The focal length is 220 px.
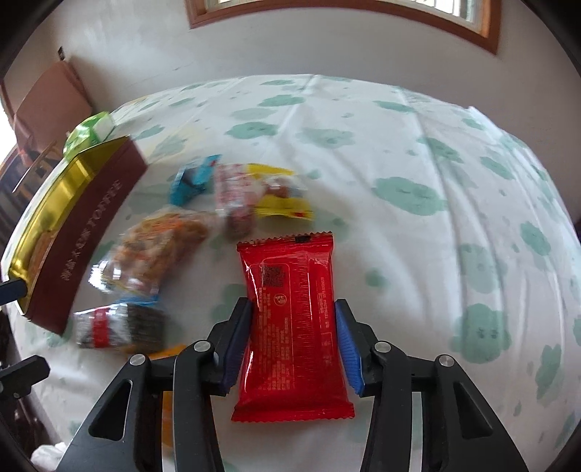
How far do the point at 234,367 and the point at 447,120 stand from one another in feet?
1.392

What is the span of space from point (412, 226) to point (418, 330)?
0.262 feet

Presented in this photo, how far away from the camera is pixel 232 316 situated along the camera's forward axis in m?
0.099

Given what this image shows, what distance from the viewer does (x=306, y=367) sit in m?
0.095

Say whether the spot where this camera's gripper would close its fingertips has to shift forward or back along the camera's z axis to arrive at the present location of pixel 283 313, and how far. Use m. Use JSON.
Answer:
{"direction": "back", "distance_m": 0.020}

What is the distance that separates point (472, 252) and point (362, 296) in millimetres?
107

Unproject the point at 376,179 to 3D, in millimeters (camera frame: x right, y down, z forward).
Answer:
(75, -59, 184)

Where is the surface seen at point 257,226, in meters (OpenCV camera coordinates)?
(-0.025, -0.014, 0.164)

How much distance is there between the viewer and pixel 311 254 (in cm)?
13.0

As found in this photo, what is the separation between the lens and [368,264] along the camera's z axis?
14.1cm

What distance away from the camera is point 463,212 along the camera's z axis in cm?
16.0

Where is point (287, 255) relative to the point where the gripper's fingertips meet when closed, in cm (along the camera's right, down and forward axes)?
(-0.3, -3.1, 0.1)

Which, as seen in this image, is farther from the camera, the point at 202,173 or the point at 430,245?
the point at 202,173

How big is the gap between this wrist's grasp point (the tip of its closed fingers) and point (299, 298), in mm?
18

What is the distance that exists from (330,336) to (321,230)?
79mm

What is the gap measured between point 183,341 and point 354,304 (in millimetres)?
110

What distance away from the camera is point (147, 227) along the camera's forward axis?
12.5 cm

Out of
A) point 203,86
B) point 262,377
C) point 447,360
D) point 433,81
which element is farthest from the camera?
point 433,81

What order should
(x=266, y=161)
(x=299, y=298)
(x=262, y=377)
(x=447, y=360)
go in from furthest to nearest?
(x=266, y=161), (x=299, y=298), (x=262, y=377), (x=447, y=360)

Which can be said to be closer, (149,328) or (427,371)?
(427,371)

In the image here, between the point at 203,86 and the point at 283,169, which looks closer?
the point at 283,169

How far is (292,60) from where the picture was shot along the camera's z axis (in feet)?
2.647

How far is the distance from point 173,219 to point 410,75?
3.707 ft

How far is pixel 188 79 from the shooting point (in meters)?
0.982

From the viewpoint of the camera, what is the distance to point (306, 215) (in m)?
0.157

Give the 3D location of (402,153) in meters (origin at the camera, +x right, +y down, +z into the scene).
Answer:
(0.120, -0.100, 0.205)

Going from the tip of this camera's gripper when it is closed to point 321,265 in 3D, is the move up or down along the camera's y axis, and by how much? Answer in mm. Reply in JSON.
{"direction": "up", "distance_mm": 25}
